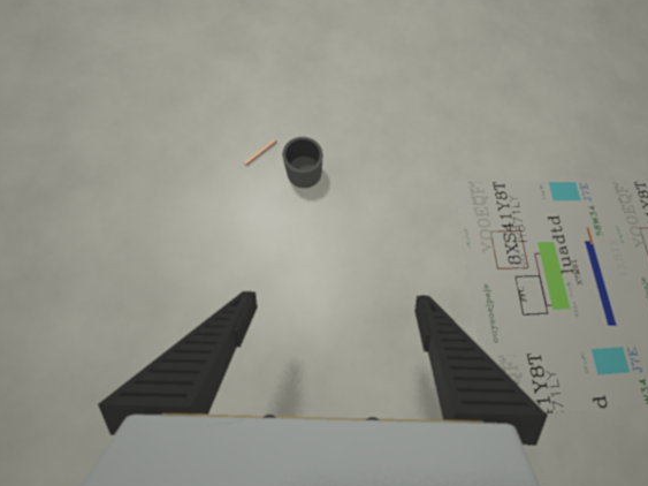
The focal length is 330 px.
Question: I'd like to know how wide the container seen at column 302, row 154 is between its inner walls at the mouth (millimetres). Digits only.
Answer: 30

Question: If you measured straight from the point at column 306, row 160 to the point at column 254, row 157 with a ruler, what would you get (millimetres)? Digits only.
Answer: 49

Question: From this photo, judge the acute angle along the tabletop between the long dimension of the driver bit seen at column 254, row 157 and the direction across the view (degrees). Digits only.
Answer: 44

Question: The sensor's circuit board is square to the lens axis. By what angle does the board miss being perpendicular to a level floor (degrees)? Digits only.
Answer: 76

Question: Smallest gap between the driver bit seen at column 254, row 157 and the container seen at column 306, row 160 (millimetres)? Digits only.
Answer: 24

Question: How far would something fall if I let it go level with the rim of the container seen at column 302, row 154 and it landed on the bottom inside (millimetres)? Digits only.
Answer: 30

